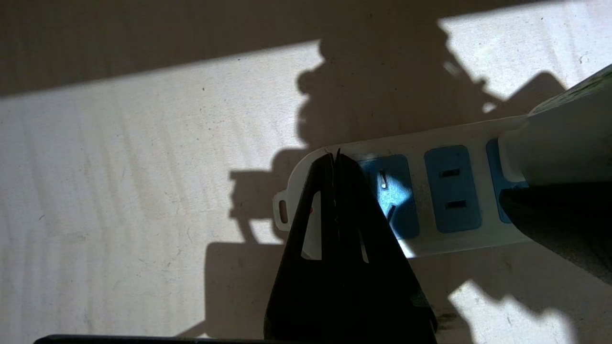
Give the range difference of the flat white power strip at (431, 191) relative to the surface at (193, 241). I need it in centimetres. -3.6
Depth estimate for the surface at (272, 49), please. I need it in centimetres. 16.5
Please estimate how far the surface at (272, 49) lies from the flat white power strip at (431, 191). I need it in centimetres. 10.8
